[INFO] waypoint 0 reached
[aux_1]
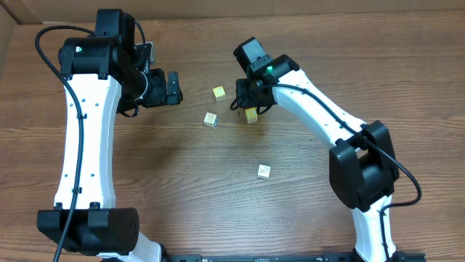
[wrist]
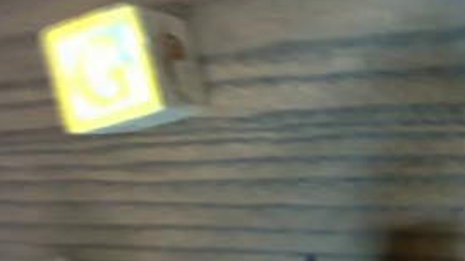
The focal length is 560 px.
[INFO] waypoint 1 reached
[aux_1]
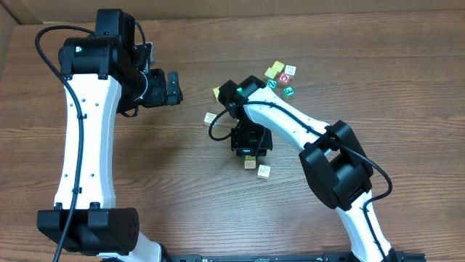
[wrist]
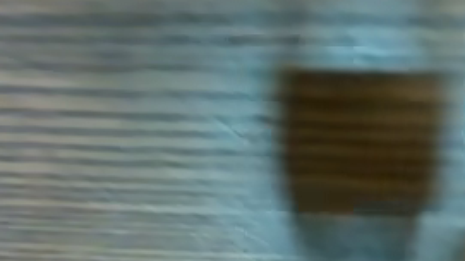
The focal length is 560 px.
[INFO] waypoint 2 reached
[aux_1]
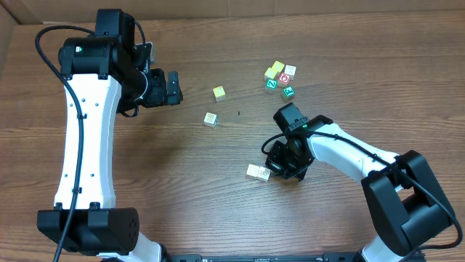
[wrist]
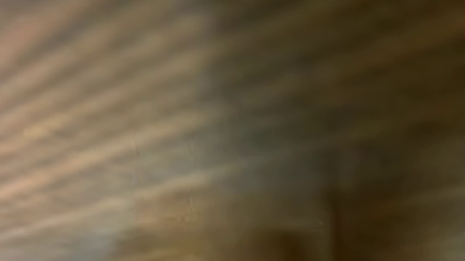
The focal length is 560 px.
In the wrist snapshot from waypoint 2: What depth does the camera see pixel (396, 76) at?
65 millimeters
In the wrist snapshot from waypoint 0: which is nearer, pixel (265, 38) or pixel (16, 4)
Pixel (265, 38)
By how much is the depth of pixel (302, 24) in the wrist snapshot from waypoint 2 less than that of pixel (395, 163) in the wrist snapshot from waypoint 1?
29 millimeters
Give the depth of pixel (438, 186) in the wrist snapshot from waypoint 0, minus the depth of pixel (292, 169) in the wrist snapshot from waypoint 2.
76 millimeters
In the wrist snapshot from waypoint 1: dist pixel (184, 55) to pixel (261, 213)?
36 millimeters
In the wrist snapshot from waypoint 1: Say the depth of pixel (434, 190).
97 millimeters
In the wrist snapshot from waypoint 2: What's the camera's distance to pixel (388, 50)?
63 millimeters
